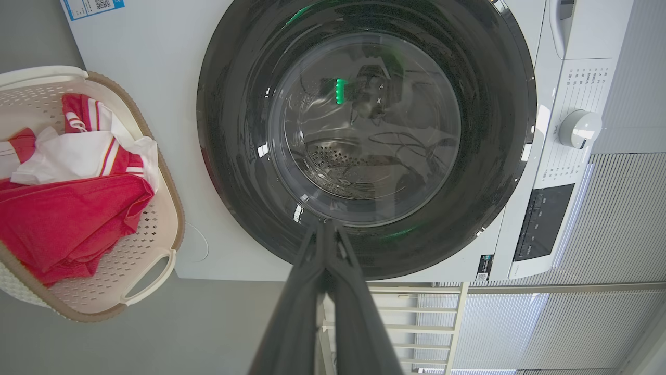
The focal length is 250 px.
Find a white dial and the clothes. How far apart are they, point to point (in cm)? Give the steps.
White dial: at (580, 127), depth ≈ 31.1 cm
Clothes: at (68, 219), depth ≈ 29.8 cm
Offset in the image plane ≈ 65.8 cm
Depth offset = 31.1 - 29.8 = 1.3 cm
Total distance = √(offset in the image plane² + depth offset²) = √(65.8² + 1.3²) = 65.8 cm
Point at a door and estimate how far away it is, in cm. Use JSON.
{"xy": [364, 130], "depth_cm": 38.9}
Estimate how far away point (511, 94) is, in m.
0.293
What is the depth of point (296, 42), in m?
0.327
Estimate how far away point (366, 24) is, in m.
0.316
